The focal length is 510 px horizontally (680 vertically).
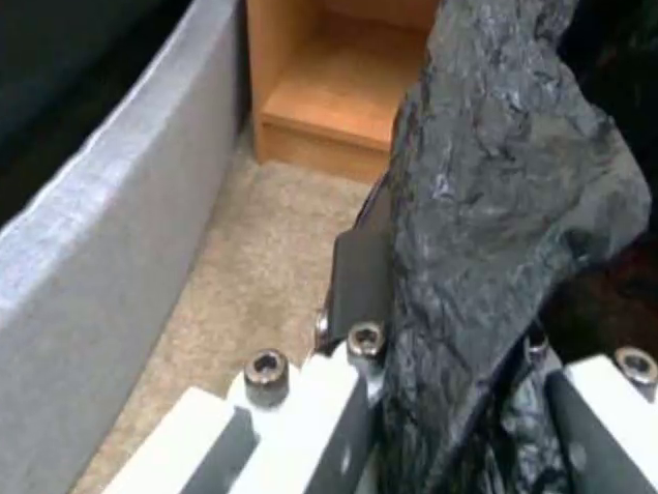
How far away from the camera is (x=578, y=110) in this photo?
0.357 feet

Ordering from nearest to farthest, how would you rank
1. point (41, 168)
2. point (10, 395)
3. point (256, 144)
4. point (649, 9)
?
1. point (649, 9)
2. point (10, 395)
3. point (41, 168)
4. point (256, 144)

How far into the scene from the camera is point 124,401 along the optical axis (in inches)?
20.55

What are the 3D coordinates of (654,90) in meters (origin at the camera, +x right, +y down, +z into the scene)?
(0.115, -0.041, 0.167)

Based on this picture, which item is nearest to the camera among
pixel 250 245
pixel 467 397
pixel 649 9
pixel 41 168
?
pixel 467 397

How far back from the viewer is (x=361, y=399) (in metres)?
0.096

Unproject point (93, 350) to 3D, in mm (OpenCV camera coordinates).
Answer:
(-204, 67, 459)

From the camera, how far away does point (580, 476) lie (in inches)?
3.38

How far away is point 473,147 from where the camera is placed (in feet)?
0.353

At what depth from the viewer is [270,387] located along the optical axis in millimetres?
98

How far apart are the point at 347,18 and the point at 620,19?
80.4 centimetres

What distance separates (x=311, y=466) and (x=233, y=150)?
72.7cm

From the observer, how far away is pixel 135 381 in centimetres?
53.4

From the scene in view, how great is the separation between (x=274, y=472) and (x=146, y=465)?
0.065 ft

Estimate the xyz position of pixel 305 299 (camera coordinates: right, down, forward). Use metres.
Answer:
(-0.026, 0.047, 0.611)

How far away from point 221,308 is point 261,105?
0.782ft

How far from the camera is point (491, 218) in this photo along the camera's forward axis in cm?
10.0

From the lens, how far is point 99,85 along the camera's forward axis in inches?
19.59

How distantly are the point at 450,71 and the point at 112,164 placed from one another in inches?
16.07

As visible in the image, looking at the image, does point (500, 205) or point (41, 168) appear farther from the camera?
point (41, 168)

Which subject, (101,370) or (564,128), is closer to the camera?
(564,128)

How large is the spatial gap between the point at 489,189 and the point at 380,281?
0.031 m

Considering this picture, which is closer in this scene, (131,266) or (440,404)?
(440,404)
